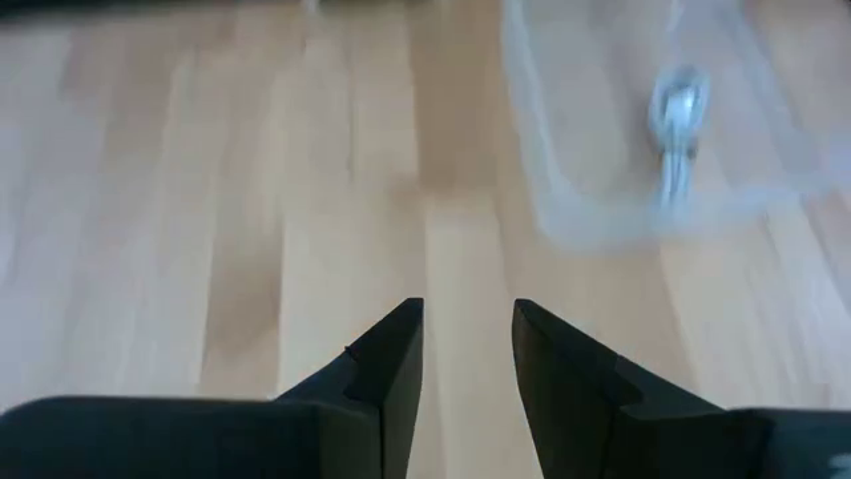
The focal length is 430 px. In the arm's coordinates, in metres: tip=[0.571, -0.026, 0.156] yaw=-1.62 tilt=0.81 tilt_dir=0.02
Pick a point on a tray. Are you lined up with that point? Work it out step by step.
Tray: at (587, 220)
Where the gripper would land if lowered straight down: (468, 394)
Error right in the picture ≈ 0.079 m
Error up in the picture ≈ 0.103 m
Picture right, in the arm's axes = (cos(yaw), sin(yaw)) = (cos(-1.62), sin(-1.62)) = (-0.049, -0.999)
Picture up, in the arm's axes = (-sin(yaw), cos(yaw)) = (0.999, -0.049)
Move = error right × picture right + error up × picture up = 0.079 × (-0.049, -0.999) + 0.103 × (0.999, -0.049) = (0.099, -0.084) m
New position = tip + move = (0.571, -0.026) + (0.099, -0.084) = (0.670, -0.110) m
Distance to move = √(0.099² + (-0.084)²) = 0.130 m
Lined up (within 0.02 m)? 0.130 ≥ 0.02, so no
